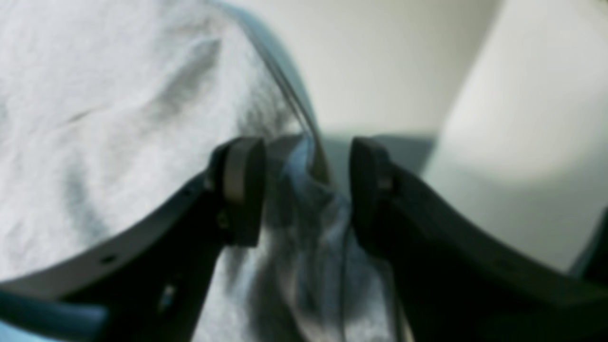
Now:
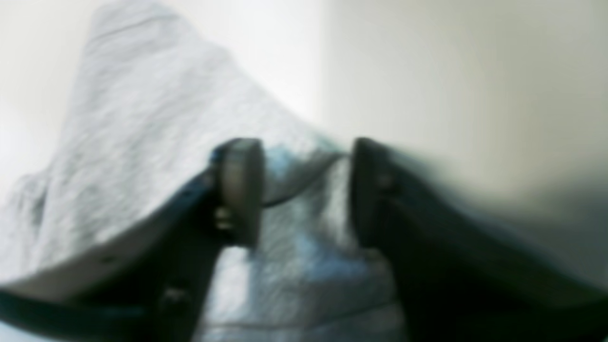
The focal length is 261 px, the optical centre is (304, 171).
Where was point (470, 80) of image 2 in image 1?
[299, 32]
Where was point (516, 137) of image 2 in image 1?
[343, 79]
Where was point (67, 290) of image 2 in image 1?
on the gripper
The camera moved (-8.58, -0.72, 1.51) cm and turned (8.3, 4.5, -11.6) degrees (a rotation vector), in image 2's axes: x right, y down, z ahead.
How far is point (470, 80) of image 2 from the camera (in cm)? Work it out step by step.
Match in image 1: (299, 32)
Lens distortion: small
With the camera's turn undone = (299, 32) rotated by (-8.3, -4.5, 11.6) degrees = (302, 77)
Disparity in x = 302 - 470 = -168 px
Pixels from centre = 302 - 304 = -2 px
Depth = (focal length × move right - pixels from centre × move ahead) / disparity = (261 × (-8.58) - (-2) × 1.51) / (-168) = (-2239.38 - (-3.02)) / (-168) = -2236.36 / (-168) = 13.3 cm
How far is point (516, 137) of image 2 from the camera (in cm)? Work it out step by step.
Match in image 1: (343, 79)
Lens distortion: small
With the camera's turn undone = (343, 79) rotated by (-8.3, -4.5, 11.6) degrees = (334, 127)
Disparity in x = 334 - 516 = -182 px
Pixels from centre = 334 - 304 = 30 px
Depth = (focal length × move right - pixels from centre × move ahead) / disparity = (261 × (-8.58) - 30 × 1.51) / (-182) = (-2239.38 - 45.3) / (-182) = -2284.68 / (-182) = 12.6 cm
